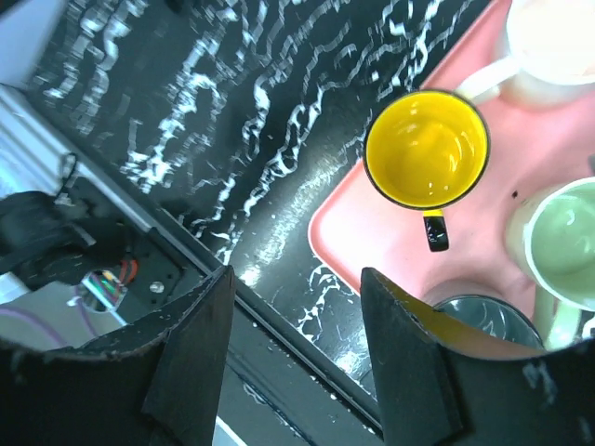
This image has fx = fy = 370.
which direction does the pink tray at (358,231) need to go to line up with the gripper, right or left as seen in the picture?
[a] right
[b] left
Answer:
[b] left
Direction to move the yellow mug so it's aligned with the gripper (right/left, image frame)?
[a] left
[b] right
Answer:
[a] left
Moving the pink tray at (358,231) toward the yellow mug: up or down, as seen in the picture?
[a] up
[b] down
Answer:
[a] up
